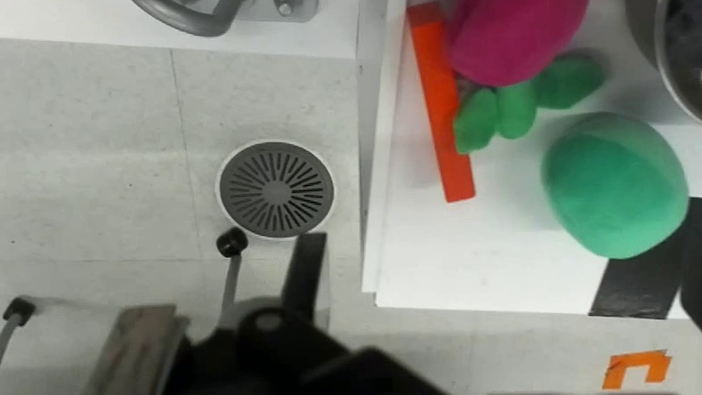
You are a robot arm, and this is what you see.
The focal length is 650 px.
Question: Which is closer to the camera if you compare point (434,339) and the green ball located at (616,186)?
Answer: The green ball located at (616,186).

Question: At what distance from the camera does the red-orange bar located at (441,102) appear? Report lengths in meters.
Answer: 0.284m.

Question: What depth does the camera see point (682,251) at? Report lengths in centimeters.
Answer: 36.3cm.

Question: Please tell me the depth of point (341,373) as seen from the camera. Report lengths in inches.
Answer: 3.7in.

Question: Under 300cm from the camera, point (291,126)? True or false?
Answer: True.

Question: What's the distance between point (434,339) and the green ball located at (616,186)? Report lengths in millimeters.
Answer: 1300mm.

